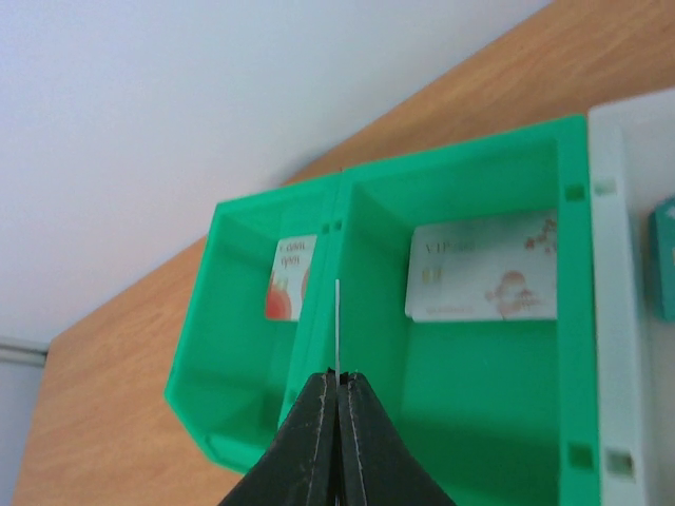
Input: From where this photo was taken, how far away is the spot at pixel (321, 245) (inches)? No need to be exact.
Output: Its depth is about 9 in.
Input: What's the camera depth reading for the spot at pixel (598, 296) (inches)? No need to be exact.
Output: The depth is 5 in.
Input: I want to know how far the spot at pixel (95, 273) is from the camera. I need it in inches. No need to be exact.
Output: 20 in from the camera.
Input: Say the depth of the spot at pixel (435, 275). I need it in inches. No need to be exact.
Output: 10 in.
Input: What's the camera's distance to the spot at pixel (645, 153) (inches)? No need to be exact.
Output: 6 in from the camera.
Input: The spot at pixel (124, 314) — depth (inches)? No need to be exact.
Output: It's about 20 in away.
Input: Taking depth into account, what's the distance between the spot at pixel (598, 296) and the spot at pixel (435, 275) (inches)? No need to be exact.
Output: 4 in or so.
